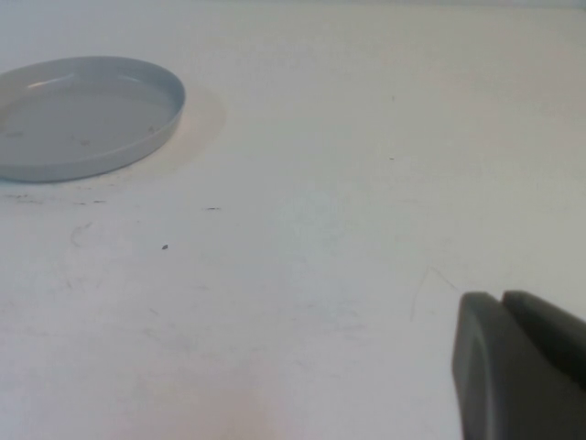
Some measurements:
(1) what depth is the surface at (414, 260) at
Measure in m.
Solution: It's about 0.343 metres away.
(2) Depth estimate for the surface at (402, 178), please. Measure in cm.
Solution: Depth: 41.3 centimetres.
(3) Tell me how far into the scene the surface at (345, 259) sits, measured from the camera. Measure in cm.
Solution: About 34.2 centimetres from the camera.
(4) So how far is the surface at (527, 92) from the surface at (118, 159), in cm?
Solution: Around 38.5 centimetres, point to point.
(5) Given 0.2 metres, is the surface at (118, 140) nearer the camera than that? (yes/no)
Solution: No.
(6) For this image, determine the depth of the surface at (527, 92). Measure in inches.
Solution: Depth: 21.0 inches.
